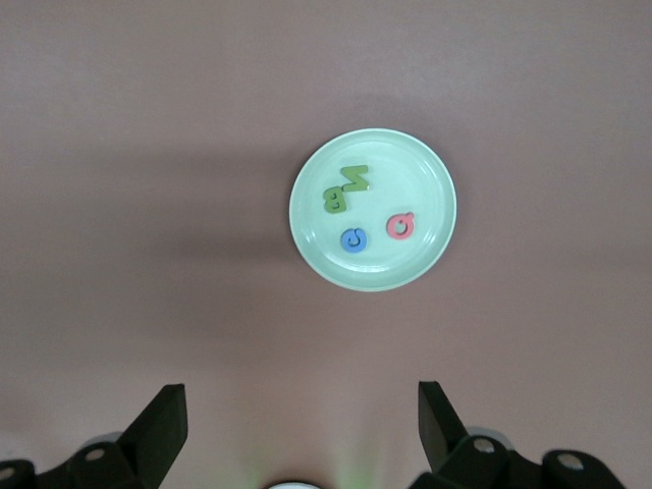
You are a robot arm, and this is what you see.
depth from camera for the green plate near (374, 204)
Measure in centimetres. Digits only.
48.1

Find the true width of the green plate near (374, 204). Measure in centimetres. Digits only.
19.5

